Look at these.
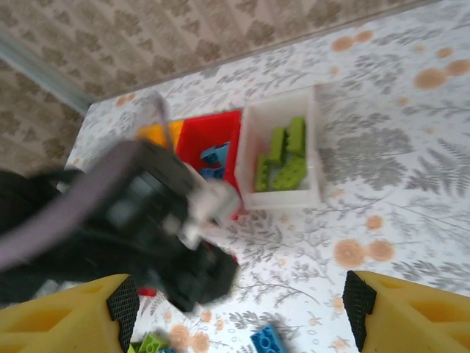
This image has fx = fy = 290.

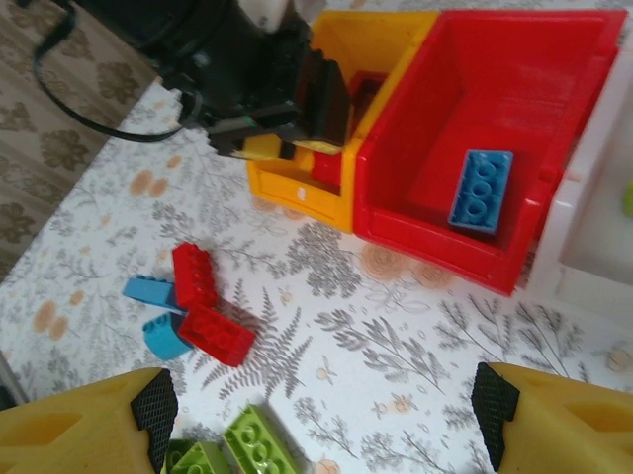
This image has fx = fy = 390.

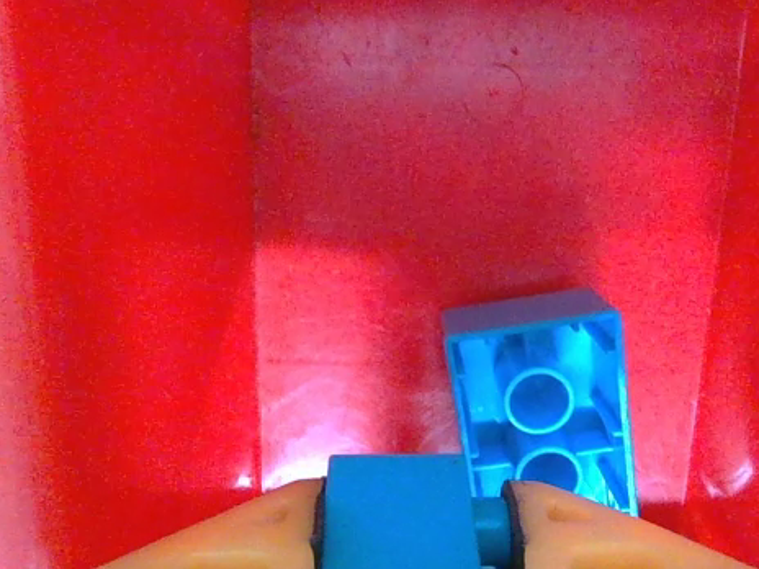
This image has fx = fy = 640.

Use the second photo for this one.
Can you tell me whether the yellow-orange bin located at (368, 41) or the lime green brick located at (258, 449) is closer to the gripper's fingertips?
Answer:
the lime green brick
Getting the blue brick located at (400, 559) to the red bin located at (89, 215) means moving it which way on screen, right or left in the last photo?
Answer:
left
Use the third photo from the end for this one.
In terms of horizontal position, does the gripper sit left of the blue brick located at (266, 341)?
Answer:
yes
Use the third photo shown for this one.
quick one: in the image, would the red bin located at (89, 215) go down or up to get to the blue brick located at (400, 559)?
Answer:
down
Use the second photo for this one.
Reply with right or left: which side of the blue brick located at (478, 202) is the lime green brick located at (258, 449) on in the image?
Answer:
left
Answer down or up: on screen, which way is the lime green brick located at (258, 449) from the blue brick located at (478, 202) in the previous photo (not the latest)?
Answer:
down
